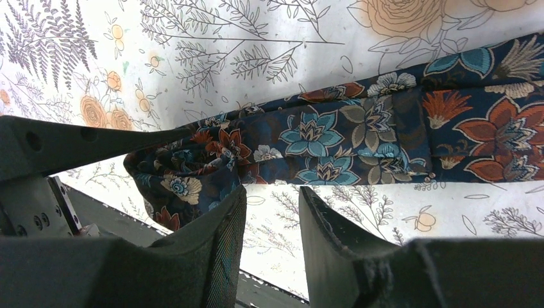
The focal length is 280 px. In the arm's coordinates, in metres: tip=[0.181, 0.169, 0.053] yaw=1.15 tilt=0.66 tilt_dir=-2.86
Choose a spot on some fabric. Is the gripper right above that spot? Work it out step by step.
Fabric: pixel (439, 121)
Where the gripper would land: (299, 165)
Error right in the image ≈ 0.073 m
Error up in the image ≈ 0.038 m
Image right, in the arm's axes = (cos(yaw), sin(yaw)) = (cos(1.15), sin(1.15)) = (0.408, 0.913)
Image up, in the arm's axes = (-sin(yaw), cos(yaw)) = (-0.913, 0.408)
Move = error right × image right + error up × image up = 0.073 × (0.408, 0.913) + 0.038 × (-0.913, 0.408) = (-0.005, 0.082) m
Target = tip + move = (0.181, 0.169) + (-0.005, 0.082) = (0.176, 0.251) m
Distance to move = √((-0.005)² + 0.082²) = 0.082 m
Lined up (within 0.02 m)? 0.082 ≥ 0.02, so no
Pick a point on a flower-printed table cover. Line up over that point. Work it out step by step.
Flower-printed table cover: pixel (142, 65)
Where the gripper would land: (299, 165)
Error right in the image ≈ -0.143 m
Error up in the image ≈ 0.058 m
Image right, in the arm's axes = (cos(yaw), sin(yaw)) = (cos(1.15), sin(1.15)) = (0.408, 0.913)
Image up, in the arm's axes = (-sin(yaw), cos(yaw)) = (-0.913, 0.408)
Move = error right × image right + error up × image up = -0.143 × (0.408, 0.913) + 0.058 × (-0.913, 0.408) = (-0.111, -0.107) m
Target = tip + move = (0.181, 0.169) + (-0.111, -0.107) = (0.070, 0.062) m
Distance to move = √((-0.111)² + (-0.107)²) = 0.154 m
Lined up already (within 0.02 m)? 0.154 ≥ 0.02, so no
